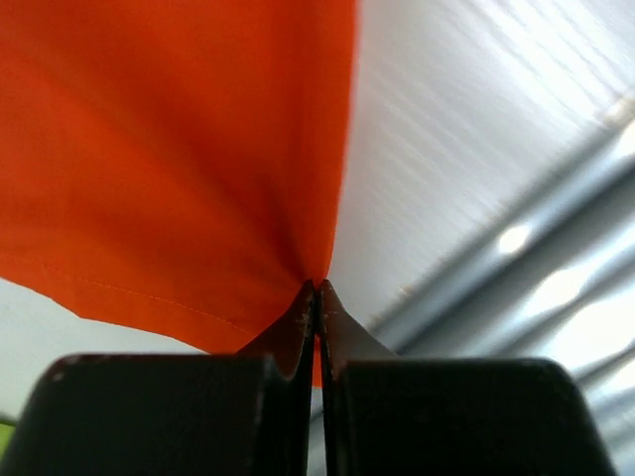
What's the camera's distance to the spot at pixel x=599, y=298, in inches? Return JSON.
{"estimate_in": 5.6}
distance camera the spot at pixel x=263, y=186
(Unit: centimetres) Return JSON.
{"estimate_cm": 14.3}
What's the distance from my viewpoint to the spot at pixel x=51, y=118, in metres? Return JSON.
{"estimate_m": 0.142}
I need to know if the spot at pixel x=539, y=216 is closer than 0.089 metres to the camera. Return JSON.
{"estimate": false}
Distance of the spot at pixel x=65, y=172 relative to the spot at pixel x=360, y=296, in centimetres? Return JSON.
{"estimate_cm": 12.7}
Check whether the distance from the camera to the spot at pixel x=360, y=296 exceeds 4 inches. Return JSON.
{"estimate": true}
